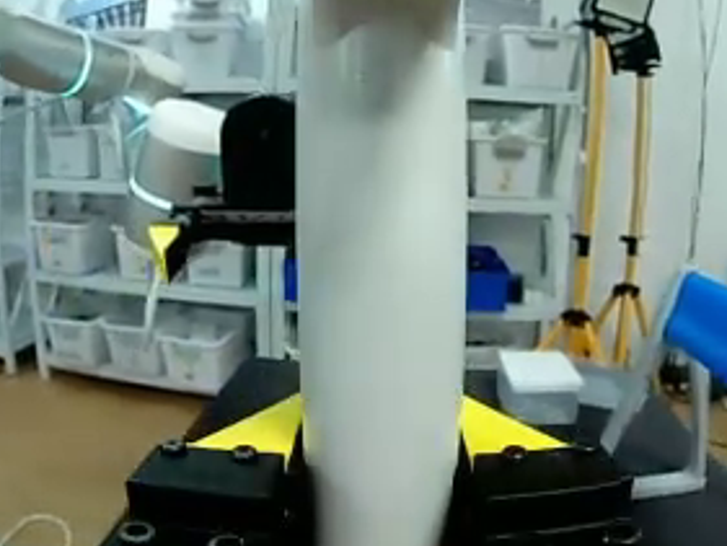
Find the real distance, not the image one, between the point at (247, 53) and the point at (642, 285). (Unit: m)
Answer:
2.198 metres
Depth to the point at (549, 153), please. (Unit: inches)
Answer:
91.3 inches
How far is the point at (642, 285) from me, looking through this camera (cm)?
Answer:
249.7 centimetres
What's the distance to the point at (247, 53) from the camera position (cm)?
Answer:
220.1 centimetres
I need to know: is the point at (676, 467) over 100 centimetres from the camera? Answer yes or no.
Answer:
No
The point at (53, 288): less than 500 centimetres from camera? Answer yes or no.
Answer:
Yes
